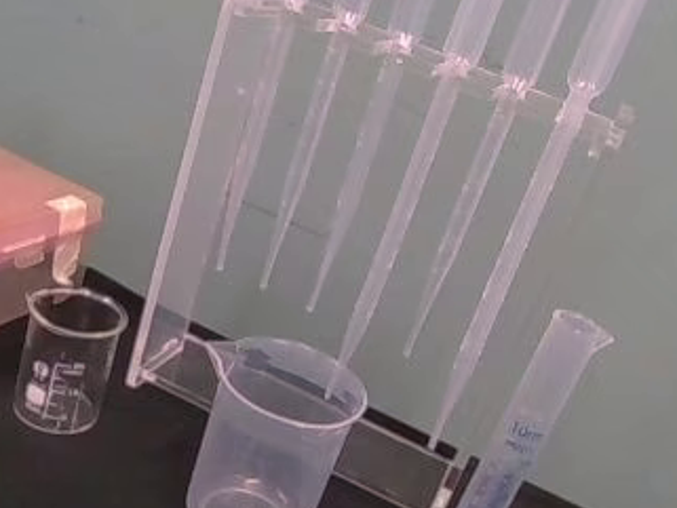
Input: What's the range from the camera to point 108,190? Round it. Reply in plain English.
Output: The distance between the lens and point 108,190 is 76 centimetres.
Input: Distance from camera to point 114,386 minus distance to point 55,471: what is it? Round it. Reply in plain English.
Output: Seen from the camera, point 114,386 lies further off than point 55,471 by about 6 centimetres.
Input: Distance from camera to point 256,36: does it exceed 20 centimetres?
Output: Yes
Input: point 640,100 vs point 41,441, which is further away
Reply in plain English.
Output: Seen from the camera, of point 640,100 and point 41,441 the further one is point 640,100.
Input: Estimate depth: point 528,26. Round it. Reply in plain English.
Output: Point 528,26 sits 30 centimetres from the camera.
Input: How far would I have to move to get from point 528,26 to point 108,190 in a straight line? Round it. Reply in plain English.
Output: Straight-line distance, point 528,26 to point 108,190: 53 centimetres.
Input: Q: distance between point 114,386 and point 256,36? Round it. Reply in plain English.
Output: In the real scene, point 114,386 and point 256,36 are separated by 17 centimetres, point to point.
